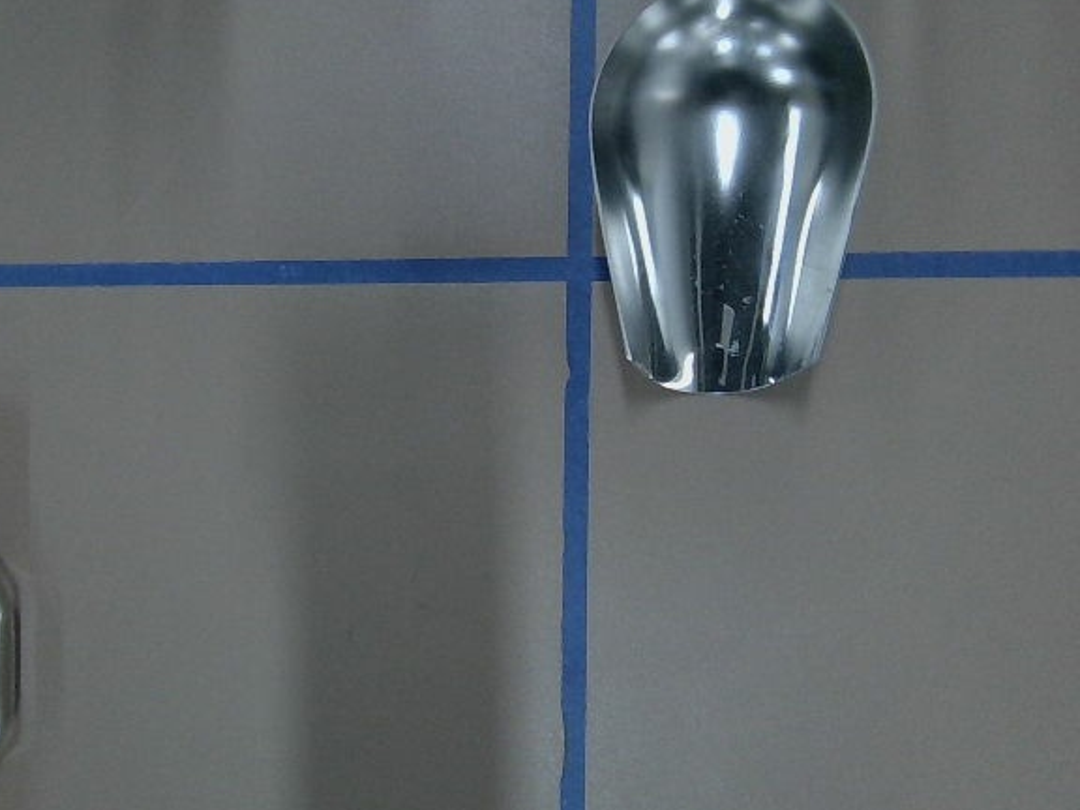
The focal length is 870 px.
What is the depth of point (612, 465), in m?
0.346
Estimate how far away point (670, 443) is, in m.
0.343
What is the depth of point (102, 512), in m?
0.375
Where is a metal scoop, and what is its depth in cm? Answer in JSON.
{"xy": [732, 98], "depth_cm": 29.7}
